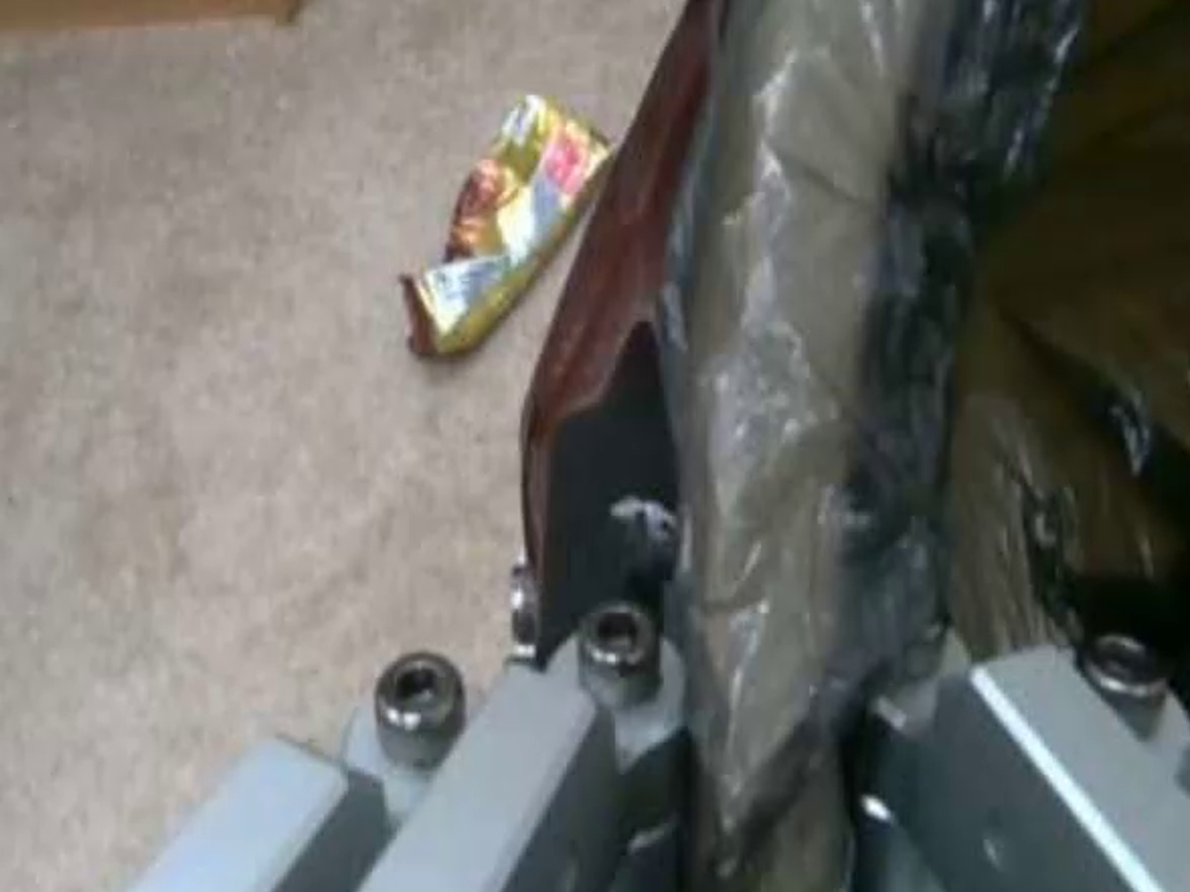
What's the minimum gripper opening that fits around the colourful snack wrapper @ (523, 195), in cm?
6.5 centimeters
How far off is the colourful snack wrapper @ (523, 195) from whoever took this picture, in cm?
66.3 centimeters
